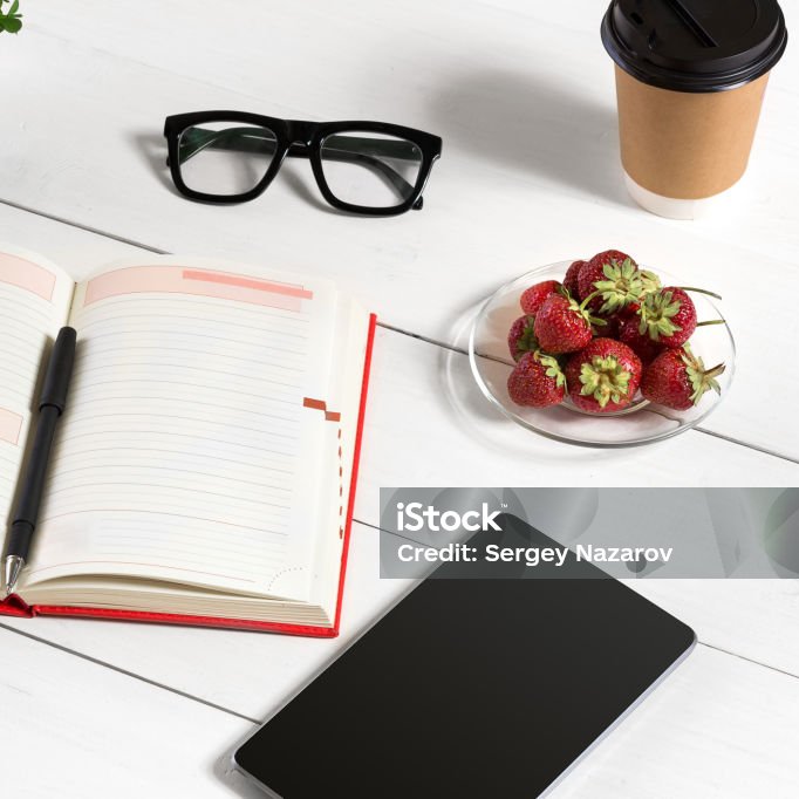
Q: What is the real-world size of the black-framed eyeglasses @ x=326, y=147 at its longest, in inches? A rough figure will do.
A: ~6 in.
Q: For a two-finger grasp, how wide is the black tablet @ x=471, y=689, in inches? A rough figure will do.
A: ~4 in.
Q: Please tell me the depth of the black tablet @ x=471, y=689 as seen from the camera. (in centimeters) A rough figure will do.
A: ~90 cm.
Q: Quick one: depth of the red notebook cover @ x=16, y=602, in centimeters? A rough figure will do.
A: ~93 cm.
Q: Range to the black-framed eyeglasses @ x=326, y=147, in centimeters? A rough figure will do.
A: ~112 cm.
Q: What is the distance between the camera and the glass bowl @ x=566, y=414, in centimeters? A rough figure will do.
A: ~99 cm.
